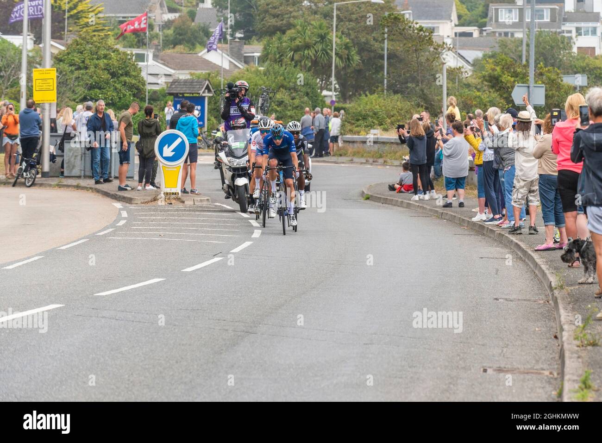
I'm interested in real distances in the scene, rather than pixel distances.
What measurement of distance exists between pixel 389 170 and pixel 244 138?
54.7 feet

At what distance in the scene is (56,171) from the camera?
2694 centimetres

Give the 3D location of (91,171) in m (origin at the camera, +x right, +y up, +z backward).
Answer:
(-5.63, 1.36, -26.47)

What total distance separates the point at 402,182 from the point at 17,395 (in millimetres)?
19950

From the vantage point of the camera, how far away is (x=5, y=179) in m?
26.6

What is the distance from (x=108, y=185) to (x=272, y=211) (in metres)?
8.76

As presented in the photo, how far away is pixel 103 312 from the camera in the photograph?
9.27m

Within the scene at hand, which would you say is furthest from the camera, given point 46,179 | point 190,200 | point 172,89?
point 172,89

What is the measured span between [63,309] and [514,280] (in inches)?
212

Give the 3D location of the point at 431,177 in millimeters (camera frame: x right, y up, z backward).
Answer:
(3314, 1115, -24906)

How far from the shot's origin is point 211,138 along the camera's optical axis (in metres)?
48.5

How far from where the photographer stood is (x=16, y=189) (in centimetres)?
2491

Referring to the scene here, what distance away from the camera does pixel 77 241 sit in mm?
15078

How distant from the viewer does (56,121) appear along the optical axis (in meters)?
28.8

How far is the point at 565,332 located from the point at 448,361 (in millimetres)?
1227

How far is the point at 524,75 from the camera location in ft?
143

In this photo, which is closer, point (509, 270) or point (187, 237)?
point (509, 270)

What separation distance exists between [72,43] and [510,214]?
205 feet

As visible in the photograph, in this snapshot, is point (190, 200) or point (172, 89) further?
point (172, 89)

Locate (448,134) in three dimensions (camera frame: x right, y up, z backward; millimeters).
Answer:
(3092, 1810, -20547)

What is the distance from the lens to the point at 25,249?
14.3 meters
